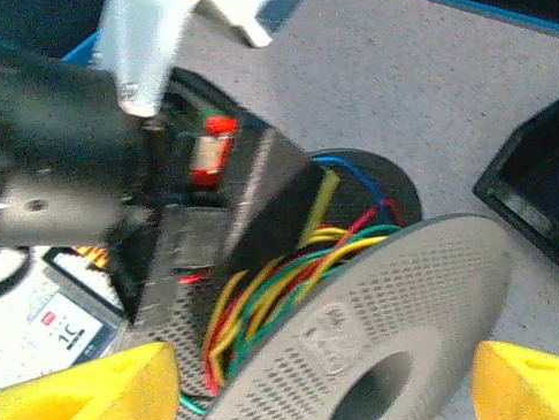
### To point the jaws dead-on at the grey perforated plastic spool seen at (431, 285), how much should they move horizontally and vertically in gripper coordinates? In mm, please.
It's 45mm to the right and 42mm down.

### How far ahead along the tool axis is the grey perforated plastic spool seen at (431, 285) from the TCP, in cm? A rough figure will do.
8cm ahead.

